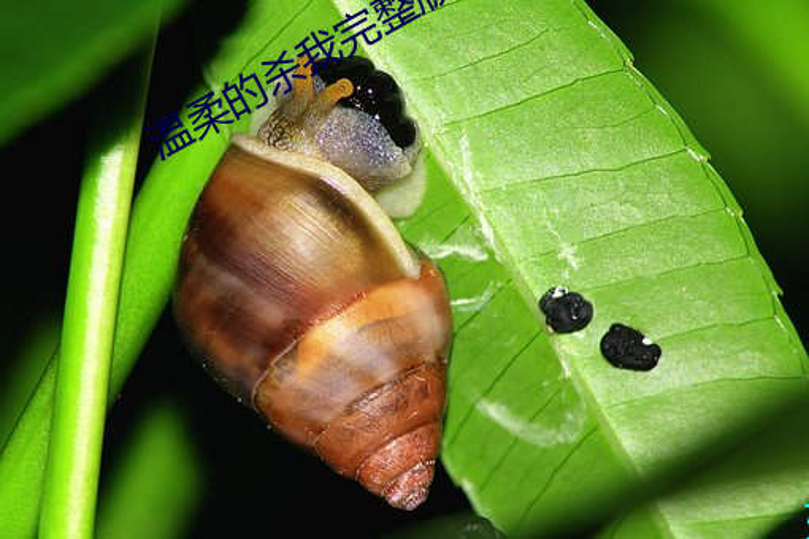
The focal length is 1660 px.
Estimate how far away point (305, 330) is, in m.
0.115
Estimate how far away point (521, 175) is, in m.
0.109
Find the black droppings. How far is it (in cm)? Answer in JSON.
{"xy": [628, 349], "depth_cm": 10.9}
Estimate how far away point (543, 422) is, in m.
0.112
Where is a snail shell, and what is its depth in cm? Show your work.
Pixel: (318, 308)
Edge pixels: (235, 137), (413, 508)
Apparent size = √((413 - 235)² + (508 - 137)²) = 411 px
Real size ≈ 2.9 cm
Depth = focal length × real size / apparent size = 1660 × 2.9 / 411 = 11.7 cm
